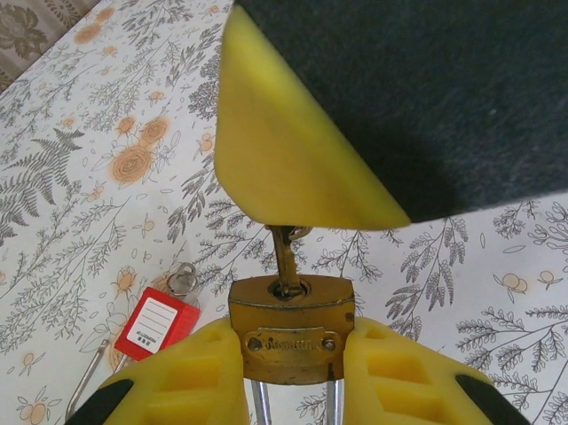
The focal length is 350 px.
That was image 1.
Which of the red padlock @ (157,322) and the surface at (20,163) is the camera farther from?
The surface at (20,163)
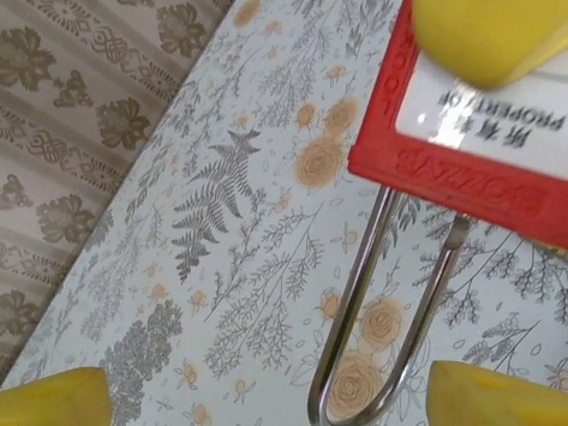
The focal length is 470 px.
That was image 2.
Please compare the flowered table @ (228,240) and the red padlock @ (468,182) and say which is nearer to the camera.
The red padlock
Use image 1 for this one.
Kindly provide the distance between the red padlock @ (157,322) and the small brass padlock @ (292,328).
Approximately 18cm
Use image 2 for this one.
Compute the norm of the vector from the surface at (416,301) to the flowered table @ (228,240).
Approximately 18cm
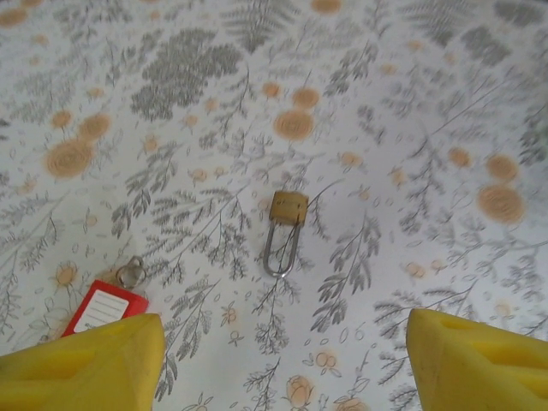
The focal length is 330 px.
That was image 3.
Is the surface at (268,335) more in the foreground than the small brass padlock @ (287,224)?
Yes
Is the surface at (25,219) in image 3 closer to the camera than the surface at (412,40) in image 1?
No
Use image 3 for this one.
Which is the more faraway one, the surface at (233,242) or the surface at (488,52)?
The surface at (488,52)
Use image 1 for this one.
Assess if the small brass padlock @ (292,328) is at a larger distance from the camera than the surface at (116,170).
No
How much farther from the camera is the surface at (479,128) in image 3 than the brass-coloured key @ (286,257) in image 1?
25cm
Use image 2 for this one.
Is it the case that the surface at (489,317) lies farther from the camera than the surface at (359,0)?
No
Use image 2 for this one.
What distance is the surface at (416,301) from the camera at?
Approximately 28cm
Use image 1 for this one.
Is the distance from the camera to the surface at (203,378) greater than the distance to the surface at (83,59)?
No
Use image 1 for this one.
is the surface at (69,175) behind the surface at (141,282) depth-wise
Yes
